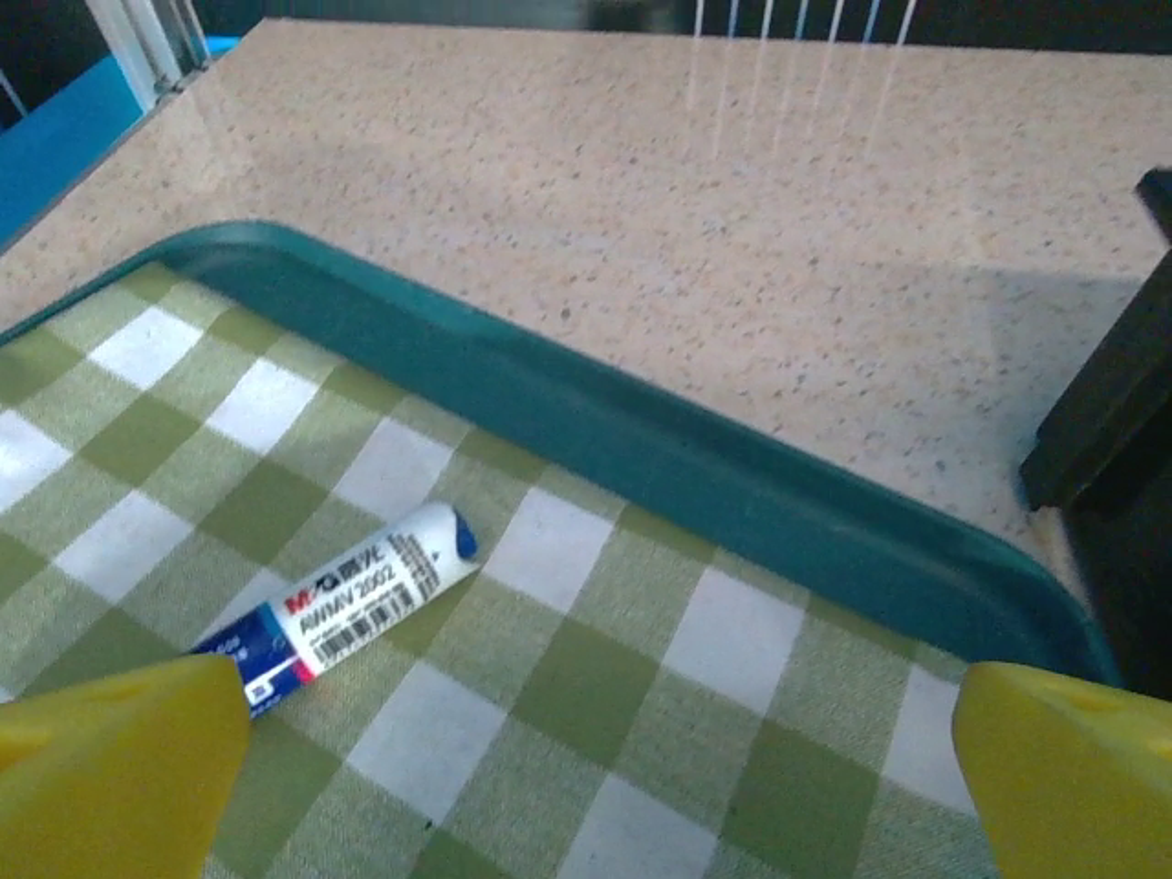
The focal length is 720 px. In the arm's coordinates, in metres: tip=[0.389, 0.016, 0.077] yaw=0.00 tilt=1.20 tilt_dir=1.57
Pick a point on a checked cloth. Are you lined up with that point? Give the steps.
Checked cloth: pixel (607, 733)
Spot straight below the gripper: (592, 818)
Offset right in the picture ≈ 0.003 m
Offset up in the picture ≈ 0.016 m
Picture right, in the arm's axes = (cos(yaw), sin(yaw)) = (cos(0.00), sin(0.00)) = (1.000, 0.000)
Picture up, in the arm's axes = (-sin(yaw), cos(yaw)) = (0.000, 1.000)
Move = offset right × picture right + offset up × picture up = 0.003 × (1.000, 0.000) + 0.016 × (0.000, 1.000) = (0.003, 0.016) m
Target = tip + move = (0.389, 0.016) + (0.003, 0.016) = (0.392, 0.032) m
Length of the move = √(0.003² + 0.016²) = 0.016 m
Lined up (within 0.02 m)? 0.016 < 0.02, so yes
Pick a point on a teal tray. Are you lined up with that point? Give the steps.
Teal tray: pixel (607, 431)
Spot straight below the gripper: (592, 818)
Offset right in the picture ≈ 0.003 m
Offset up in the picture ≈ 0.100 m
Picture right, in the arm's axes = (cos(yaw), sin(yaw)) = (cos(0.00), sin(0.00)) = (1.000, 0.000)
Picture up, in the arm's axes = (-sin(yaw), cos(yaw)) = (0.000, 1.000)
Move = offset right × picture right + offset up × picture up = 0.003 × (1.000, 0.000) + 0.100 × (0.000, 1.000) = (0.003, 0.100) m
Target = tip + move = (0.389, 0.016) + (0.003, 0.100) = (0.392, 0.116) m
Length of the move = √(0.003² + 0.100²) = 0.100 m
Lined up (within 0.02 m)? 0.100 ≥ 0.02, so no
